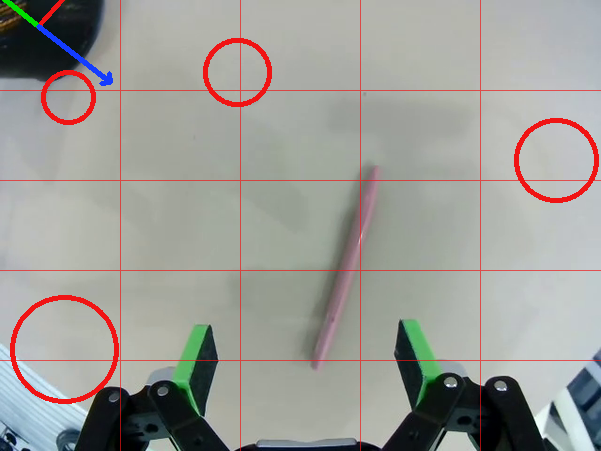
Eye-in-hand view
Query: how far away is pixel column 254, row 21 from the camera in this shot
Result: It's roughly 16 centimetres from the lens.
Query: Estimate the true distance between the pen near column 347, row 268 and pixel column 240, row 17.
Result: 16 centimetres or so.
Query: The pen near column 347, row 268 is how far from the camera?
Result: The depth is 20 centimetres.
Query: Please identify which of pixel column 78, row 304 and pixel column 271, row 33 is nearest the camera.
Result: Should be pixel column 271, row 33.
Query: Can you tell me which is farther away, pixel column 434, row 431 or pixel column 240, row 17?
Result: It would be pixel column 240, row 17.
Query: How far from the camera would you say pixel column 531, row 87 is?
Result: Its depth is about 17 centimetres.
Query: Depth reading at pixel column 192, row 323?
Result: The depth is 23 centimetres.
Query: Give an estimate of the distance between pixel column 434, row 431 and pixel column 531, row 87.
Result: 20 centimetres
